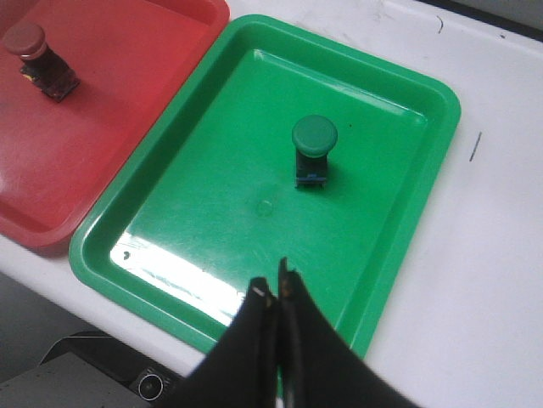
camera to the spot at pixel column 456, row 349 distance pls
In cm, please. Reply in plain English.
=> 34.8 cm from the camera.
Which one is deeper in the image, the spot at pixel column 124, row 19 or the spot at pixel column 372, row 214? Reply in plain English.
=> Farther: the spot at pixel column 124, row 19
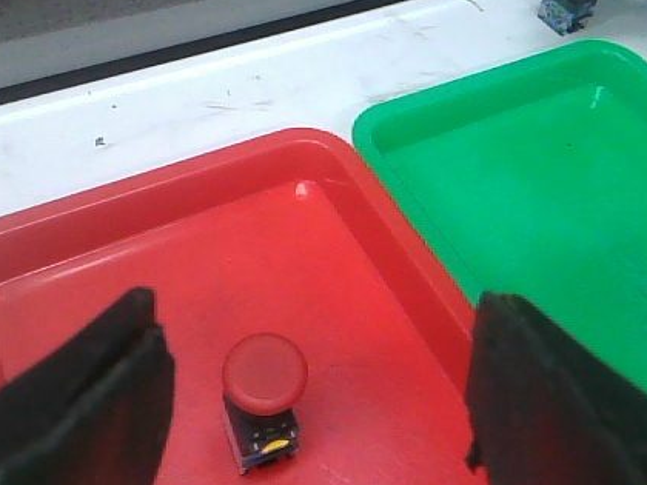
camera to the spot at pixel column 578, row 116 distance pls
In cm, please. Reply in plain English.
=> 57.8 cm from the camera.
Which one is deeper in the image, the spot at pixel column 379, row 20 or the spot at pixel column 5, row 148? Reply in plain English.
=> Farther: the spot at pixel column 379, row 20
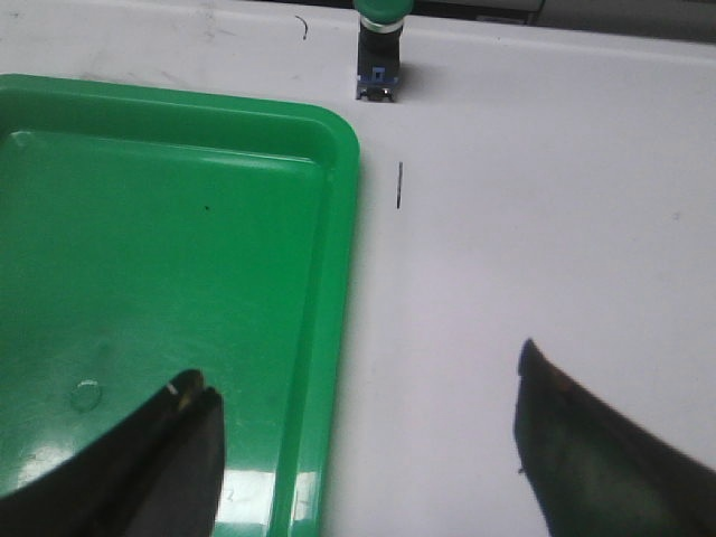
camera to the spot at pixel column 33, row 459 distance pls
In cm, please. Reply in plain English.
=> 27.9 cm from the camera.
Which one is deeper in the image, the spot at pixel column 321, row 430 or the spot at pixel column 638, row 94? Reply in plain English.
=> Farther: the spot at pixel column 638, row 94
